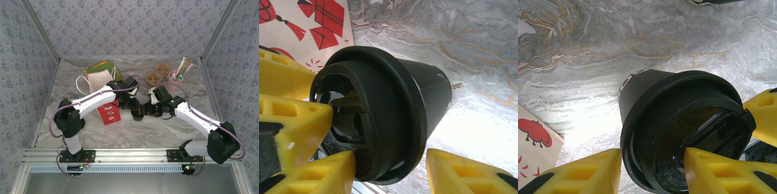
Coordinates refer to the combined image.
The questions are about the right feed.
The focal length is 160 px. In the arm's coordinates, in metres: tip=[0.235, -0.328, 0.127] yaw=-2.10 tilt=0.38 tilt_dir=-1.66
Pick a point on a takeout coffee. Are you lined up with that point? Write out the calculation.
Takeout coffee: pixel (680, 120)
Going straight down, the gripper lands at: (651, 156)
Gap right in the image ≈ 0.015 m
Gap up in the image ≈ 0.024 m
Image right, in the arm's axes = (cos(yaw), sin(yaw)) = (cos(-2.10), sin(-2.10)) = (-0.505, -0.863)
Image up, in the arm's axes = (-sin(yaw), cos(yaw)) = (0.863, -0.505)
Move = gap right × image right + gap up × image up = 0.015 × (-0.505, -0.863) + 0.024 × (0.863, -0.505) = (0.013, -0.025) m
Target = tip + move = (0.235, -0.328) + (0.013, -0.025) = (0.248, -0.353) m
Distance to move = √(0.013² + (-0.025)²) = 0.028 m
Lined up (within 0.02 m)? 0.028 ≥ 0.02, so no
